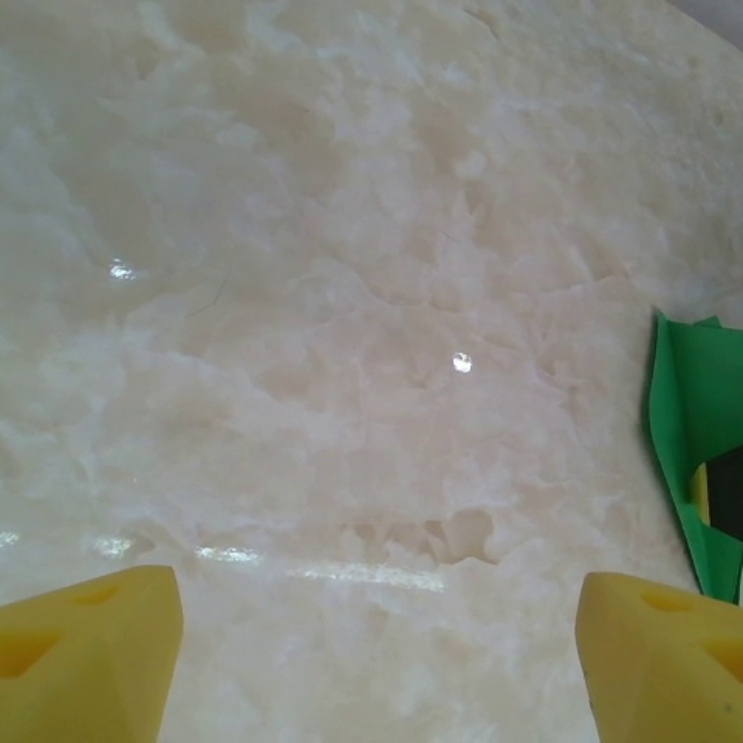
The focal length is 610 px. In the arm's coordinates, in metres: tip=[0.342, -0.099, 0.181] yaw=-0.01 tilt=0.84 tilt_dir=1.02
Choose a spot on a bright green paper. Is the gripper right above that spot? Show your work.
Bright green paper: pixel (714, 372)
Where the gripper would land: (164, 552)
Gap right in the image ≈ 0.300 m
Gap up in the image ≈ 0.102 m
Image right, in the arm's axes = (cos(yaw), sin(yaw)) = (cos(-0.01), sin(-0.01)) = (1.000, -0.010)
Image up, in the arm's axes = (-sin(yaw), cos(yaw)) = (0.010, 1.000)
Move = gap right * image right + gap up * image up = 0.300 * (1.000, -0.010) + 0.102 * (0.010, 1.000) = (0.301, 0.099) m
New position = tip + move = (0.342, -0.099) + (0.301, 0.099) = (0.643, 0.000) m
Length of the move = sqrt(0.301^2 + 0.099^2) = 0.317 m
Lined up (within 0.02 m)? 0.317 >= 0.02, so no
